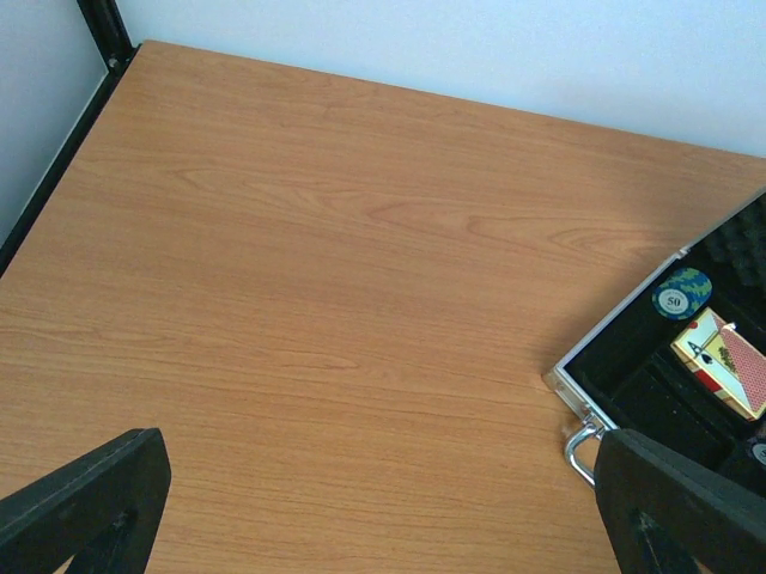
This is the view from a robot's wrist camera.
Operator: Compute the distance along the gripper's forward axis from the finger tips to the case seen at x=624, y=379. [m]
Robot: 0.275 m
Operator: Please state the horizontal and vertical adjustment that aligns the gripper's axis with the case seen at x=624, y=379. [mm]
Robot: Right: 218 mm and down: 178 mm
